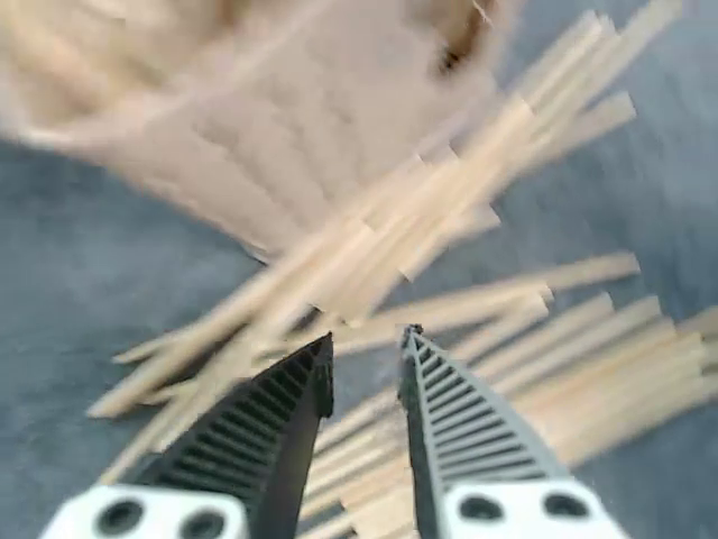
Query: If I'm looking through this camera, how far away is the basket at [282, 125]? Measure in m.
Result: 0.133
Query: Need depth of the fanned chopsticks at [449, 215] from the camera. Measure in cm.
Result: 23.2
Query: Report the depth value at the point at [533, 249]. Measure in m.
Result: 0.230
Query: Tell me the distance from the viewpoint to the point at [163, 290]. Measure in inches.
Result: 10.0
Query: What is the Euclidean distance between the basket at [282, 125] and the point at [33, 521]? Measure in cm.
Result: 24.3
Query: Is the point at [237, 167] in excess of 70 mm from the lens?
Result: yep
